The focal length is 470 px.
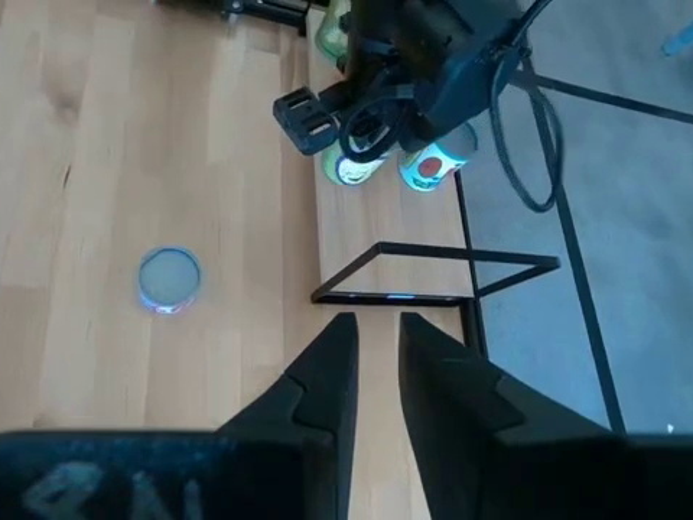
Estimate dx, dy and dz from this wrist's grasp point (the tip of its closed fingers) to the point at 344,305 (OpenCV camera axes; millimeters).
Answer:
(-9, 37, 455)

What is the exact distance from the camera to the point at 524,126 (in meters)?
2.180

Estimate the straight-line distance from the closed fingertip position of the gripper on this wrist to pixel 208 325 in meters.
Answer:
0.418

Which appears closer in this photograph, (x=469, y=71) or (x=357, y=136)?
(x=469, y=71)

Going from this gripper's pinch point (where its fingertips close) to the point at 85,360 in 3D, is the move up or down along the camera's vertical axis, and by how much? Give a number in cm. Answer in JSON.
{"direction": "down", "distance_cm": 8.0}

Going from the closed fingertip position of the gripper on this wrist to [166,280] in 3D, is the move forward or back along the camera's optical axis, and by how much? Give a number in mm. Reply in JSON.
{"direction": "forward", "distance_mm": 358}

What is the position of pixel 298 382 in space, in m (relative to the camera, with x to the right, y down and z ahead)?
(-0.007, 0.018, 0.070)

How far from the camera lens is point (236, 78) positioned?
0.612 m

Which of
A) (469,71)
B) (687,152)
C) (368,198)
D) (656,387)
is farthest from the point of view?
(687,152)

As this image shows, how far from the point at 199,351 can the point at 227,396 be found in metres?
0.055

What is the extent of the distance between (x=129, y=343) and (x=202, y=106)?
0.305m

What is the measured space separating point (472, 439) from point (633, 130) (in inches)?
116.97

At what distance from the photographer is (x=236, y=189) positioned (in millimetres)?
560

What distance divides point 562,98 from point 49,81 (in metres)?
2.420

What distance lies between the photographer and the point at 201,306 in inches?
19.61

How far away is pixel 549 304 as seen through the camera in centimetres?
186.0

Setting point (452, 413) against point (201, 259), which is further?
point (201, 259)

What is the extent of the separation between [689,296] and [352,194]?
90.39 inches

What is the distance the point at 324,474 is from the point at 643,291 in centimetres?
244.1

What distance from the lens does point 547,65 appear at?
243.3cm

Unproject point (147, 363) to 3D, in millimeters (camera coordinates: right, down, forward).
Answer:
(-200, 104, 459)

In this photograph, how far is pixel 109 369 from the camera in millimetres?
443

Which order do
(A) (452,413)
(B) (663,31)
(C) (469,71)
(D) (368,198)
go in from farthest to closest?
(B) (663,31), (D) (368,198), (C) (469,71), (A) (452,413)

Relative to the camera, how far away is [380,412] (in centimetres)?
53.8

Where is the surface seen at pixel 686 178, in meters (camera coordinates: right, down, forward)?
(1.818, -0.438, 2.561)

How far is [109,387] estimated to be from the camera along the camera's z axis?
1.438 ft

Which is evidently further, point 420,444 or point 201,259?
point 201,259
